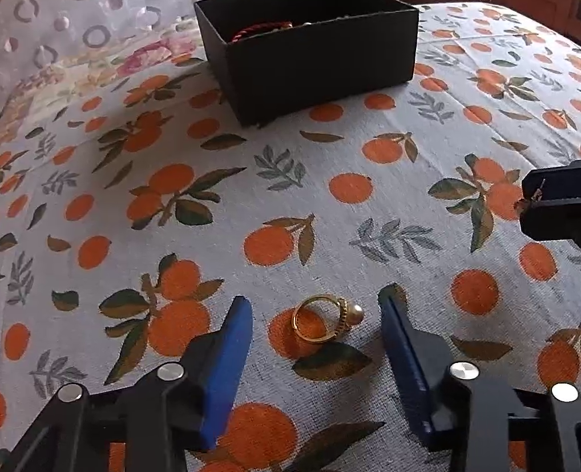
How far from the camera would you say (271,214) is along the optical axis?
0.164 m

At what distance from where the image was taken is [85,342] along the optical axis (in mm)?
133

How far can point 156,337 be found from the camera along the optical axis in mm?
132

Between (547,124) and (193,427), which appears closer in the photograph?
(193,427)

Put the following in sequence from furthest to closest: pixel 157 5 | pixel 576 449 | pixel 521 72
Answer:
1. pixel 157 5
2. pixel 521 72
3. pixel 576 449

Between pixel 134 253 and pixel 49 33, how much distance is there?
2.072 m

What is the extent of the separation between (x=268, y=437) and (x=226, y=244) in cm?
8.5

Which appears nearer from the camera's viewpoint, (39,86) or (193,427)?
(193,427)

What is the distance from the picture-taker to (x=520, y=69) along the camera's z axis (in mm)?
232

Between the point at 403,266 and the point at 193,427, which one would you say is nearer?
the point at 193,427

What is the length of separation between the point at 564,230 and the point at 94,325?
0.197 metres

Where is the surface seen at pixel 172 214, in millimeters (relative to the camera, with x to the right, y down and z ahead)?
(-60, -10, 171)

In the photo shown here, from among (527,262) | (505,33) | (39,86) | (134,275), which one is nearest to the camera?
(527,262)

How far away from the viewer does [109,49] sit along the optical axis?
106.2 centimetres

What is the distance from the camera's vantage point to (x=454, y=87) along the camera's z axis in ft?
0.709

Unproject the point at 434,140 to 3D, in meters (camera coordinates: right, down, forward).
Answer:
(0.082, -0.054, 0.183)

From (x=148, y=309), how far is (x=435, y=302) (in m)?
0.118

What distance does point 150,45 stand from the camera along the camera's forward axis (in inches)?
39.66

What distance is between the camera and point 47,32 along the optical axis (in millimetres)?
1345

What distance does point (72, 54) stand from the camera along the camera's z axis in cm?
152.1

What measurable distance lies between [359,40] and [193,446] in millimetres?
211

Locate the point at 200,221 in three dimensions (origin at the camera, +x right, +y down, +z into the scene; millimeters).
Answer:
(-44, -7, 166)

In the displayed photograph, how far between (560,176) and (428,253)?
6.7cm
